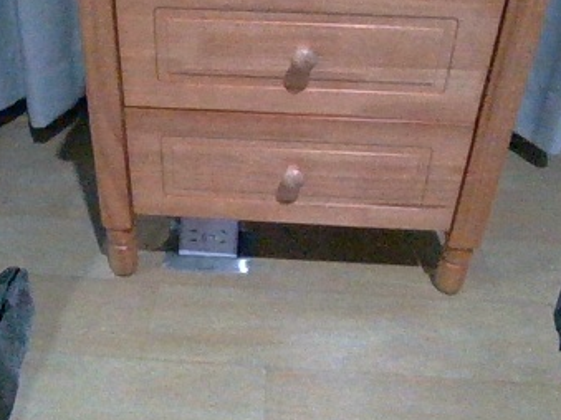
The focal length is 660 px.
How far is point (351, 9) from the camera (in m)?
0.602
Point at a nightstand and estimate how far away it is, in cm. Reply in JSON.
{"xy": [311, 12], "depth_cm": 60.6}
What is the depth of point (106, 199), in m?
0.733
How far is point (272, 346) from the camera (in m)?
0.752
